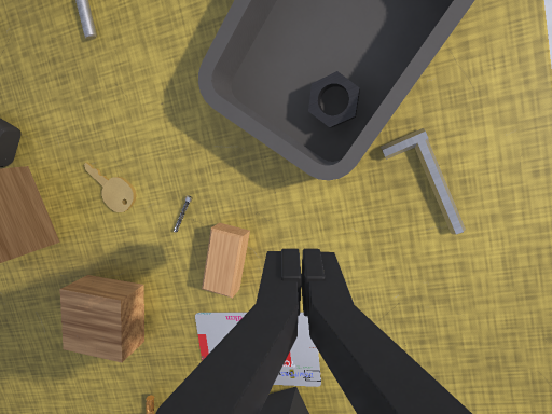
how much to move the arm left or right and up or down so it lines up with the nut
I need it in centimetres. Use signs: + is left and up.
[-1.5, 4.8]
What's the remaining forward stroke to the key @ 113,190 (centimetres)?
12.9
Give the two-axis move, ignoring depth, that centers the gripper on the hex key @ 431,174. I need it in centimetres. Positive means left and up.
[-7.6, 0.5]
How far forward of the tool tip is the nut, along the tool axis (centimetres)?
10.2
